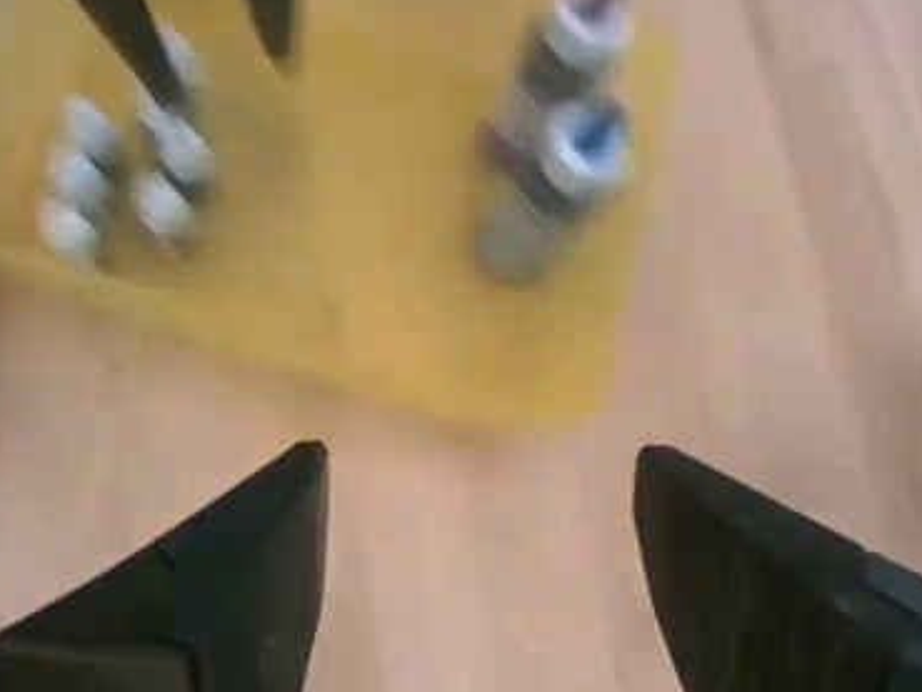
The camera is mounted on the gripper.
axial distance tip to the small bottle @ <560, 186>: 7 in
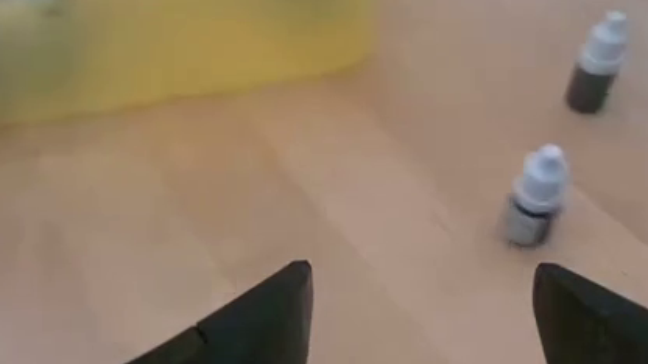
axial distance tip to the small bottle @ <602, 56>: 5 in
